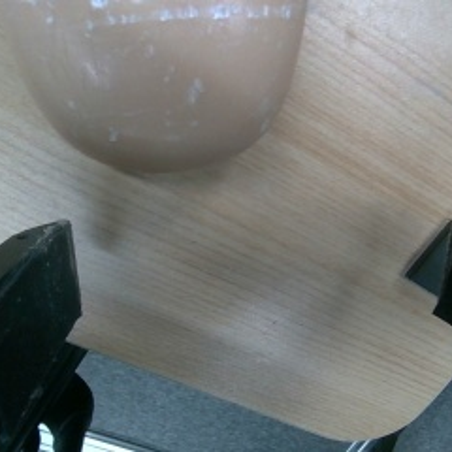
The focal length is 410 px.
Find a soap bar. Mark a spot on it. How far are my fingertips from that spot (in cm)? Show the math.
Where the fingertips would meet: pixel (269, 249), depth ≈ 11.2 cm
Soap bar: pixel (159, 78), depth ≈ 7.1 cm
Forward = object depth - fingertip depth = 7.1 - 11.2 = -4.1 cm
Right of the fingertips ≈ -2.2 cm
Down from the fingertips ≈ -3.2 cm
Total distance = sqrt(forward^2 + right^2 + down^2) = sqrt((-4.1)^2 + (-2.2)^2 + (-3.2)^2) = 5.6 cm
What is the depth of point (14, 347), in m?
0.066
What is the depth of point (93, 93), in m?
0.072
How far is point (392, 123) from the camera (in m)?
0.103
